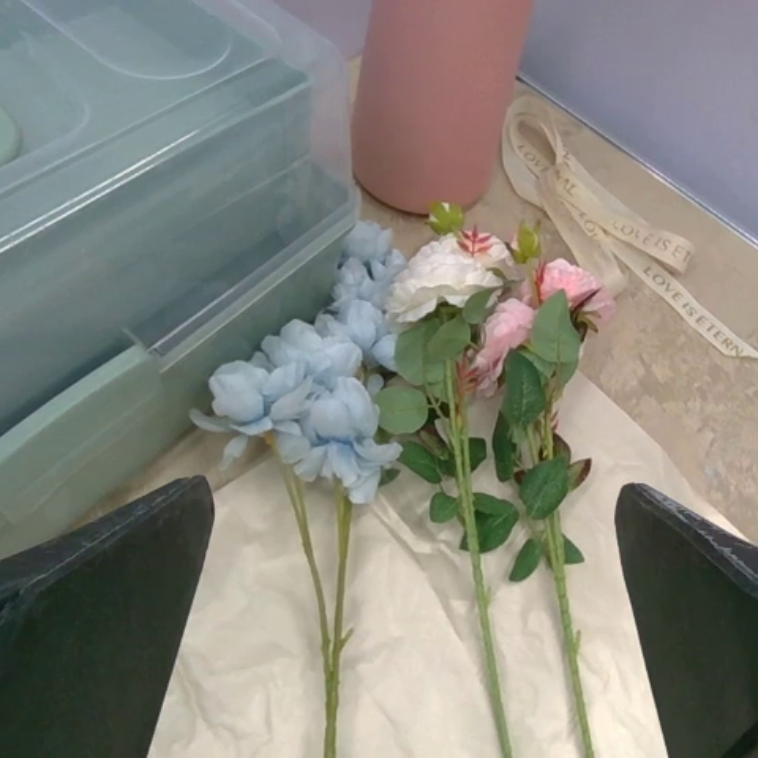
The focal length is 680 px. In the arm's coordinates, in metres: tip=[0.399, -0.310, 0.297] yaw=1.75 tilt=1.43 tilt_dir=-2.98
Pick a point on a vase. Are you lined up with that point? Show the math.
Vase: at (444, 46)
Going straight down, the gripper lands at: (347, 702)
Offset right in the image ≈ 0.023 m
Offset up in the image ≈ 0.374 m
Image right, in the arm's axes = (cos(yaw), sin(yaw)) = (cos(1.75), sin(1.75)) = (-0.178, 0.984)
Image up, in the arm's axes = (-sin(yaw), cos(yaw)) = (-0.984, -0.178)
Move = offset right × image right + offset up × image up = 0.023 × (-0.178, 0.984) + 0.374 × (-0.984, -0.178) = (-0.372, -0.044) m
Target = tip + move = (0.399, -0.310) + (-0.372, -0.044) = (0.027, -0.354) m
Distance to move = √((-0.372)² + (-0.044)²) = 0.375 m
Lined up (within 0.02 m)? 0.375 ≥ 0.02, so no
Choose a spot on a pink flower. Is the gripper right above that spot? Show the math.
Pink flower: at (509, 322)
Going straight down, the gripper lands at: (347, 702)
Offset right in the image ≈ 0.086 m
Offset up in the image ≈ 0.226 m
Image right, in the arm's axes = (cos(yaw), sin(yaw)) = (cos(1.75), sin(1.75)) = (-0.178, 0.984)
Image up, in the arm's axes = (-sin(yaw), cos(yaw)) = (-0.984, -0.178)
Move = offset right × image right + offset up × image up = 0.086 × (-0.178, 0.984) + 0.226 × (-0.984, -0.178) = (-0.238, 0.044) m
Target = tip + move = (0.399, -0.310) + (-0.238, 0.044) = (0.161, -0.266) m
Distance to move = √((-0.238)² + 0.044²) = 0.242 m
Lined up (within 0.02 m)? 0.242 ≥ 0.02, so no
